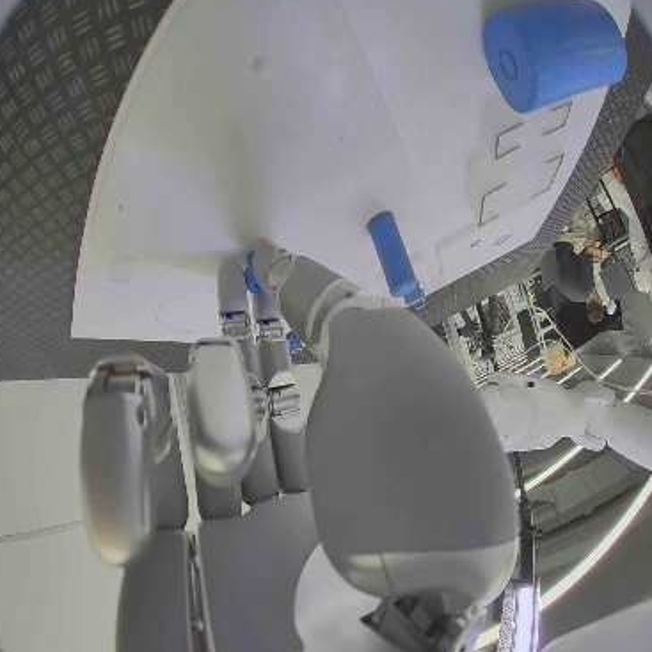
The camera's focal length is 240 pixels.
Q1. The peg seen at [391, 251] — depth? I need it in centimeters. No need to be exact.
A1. 13 centimeters

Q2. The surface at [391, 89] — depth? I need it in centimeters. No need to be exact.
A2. 8 centimeters

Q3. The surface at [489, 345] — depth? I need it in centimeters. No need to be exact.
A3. 70 centimeters

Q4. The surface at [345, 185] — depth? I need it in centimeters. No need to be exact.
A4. 12 centimeters

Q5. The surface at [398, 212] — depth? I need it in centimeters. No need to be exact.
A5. 15 centimeters

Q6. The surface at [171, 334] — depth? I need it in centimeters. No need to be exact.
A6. 19 centimeters

